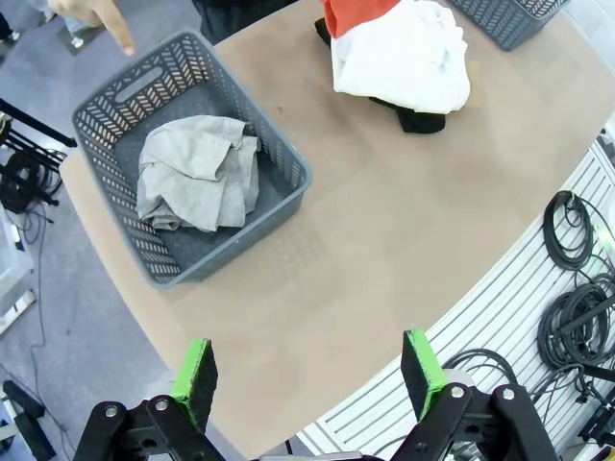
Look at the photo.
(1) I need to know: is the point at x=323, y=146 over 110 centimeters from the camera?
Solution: no
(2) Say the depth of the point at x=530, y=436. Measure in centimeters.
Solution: 6.9 centimeters
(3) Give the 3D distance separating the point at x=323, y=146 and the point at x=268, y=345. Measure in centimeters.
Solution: 30.6 centimeters
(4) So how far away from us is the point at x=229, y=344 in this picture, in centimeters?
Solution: 47.1 centimeters
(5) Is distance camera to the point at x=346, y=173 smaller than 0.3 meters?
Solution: no
